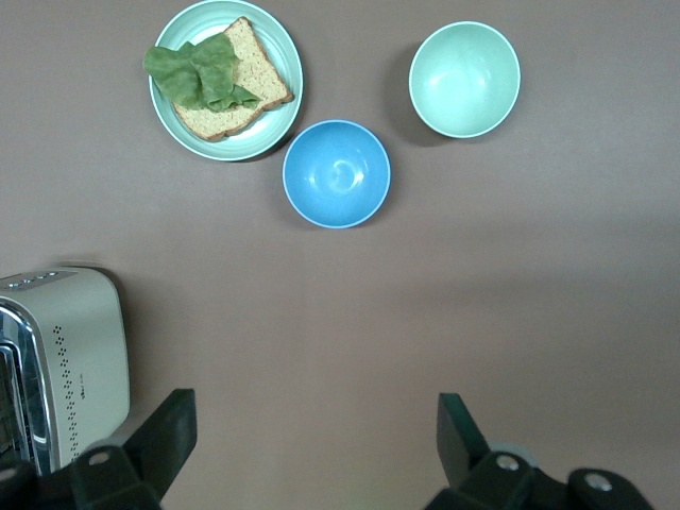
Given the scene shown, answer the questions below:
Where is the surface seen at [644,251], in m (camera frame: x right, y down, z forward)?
(0.428, -0.012, 0.581)

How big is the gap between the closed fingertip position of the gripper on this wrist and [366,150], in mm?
422

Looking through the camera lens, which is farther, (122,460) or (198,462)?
(198,462)

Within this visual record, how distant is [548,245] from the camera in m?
0.581

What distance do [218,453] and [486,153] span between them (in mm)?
601

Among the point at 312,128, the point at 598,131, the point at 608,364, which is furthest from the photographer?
the point at 608,364

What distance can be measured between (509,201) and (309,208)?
0.278 metres

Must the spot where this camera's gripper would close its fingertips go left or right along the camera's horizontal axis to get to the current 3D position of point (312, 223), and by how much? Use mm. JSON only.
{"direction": "left", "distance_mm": 33}

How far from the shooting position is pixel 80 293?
51.3 centimetres

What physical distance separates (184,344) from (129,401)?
0.117 m

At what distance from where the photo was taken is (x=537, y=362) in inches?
24.01

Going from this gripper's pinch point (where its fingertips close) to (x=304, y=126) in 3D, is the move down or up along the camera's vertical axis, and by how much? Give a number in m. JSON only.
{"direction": "up", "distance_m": 0.243}

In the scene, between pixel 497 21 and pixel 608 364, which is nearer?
pixel 497 21

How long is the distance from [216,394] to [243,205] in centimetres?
29.1

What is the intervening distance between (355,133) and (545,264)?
1.071 feet

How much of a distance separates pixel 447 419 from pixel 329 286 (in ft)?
1.522

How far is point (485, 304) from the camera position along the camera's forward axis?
0.596m

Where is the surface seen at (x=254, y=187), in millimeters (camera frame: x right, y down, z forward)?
(-124, -100, 574)

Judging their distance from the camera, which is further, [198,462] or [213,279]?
[198,462]

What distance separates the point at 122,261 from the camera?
1.941ft

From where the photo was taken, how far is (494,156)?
1.846 feet

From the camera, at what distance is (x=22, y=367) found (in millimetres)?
435

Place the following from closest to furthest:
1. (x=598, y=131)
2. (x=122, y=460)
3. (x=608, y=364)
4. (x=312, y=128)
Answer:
1. (x=122, y=460)
2. (x=312, y=128)
3. (x=598, y=131)
4. (x=608, y=364)

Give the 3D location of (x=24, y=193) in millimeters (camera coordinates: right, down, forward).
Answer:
(-451, -93, 577)

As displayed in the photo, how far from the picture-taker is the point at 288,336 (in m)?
0.608

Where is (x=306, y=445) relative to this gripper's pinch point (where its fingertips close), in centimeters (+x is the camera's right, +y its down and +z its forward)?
(-4.7, 22.7, 47.3)

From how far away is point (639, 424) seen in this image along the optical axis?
62.3cm
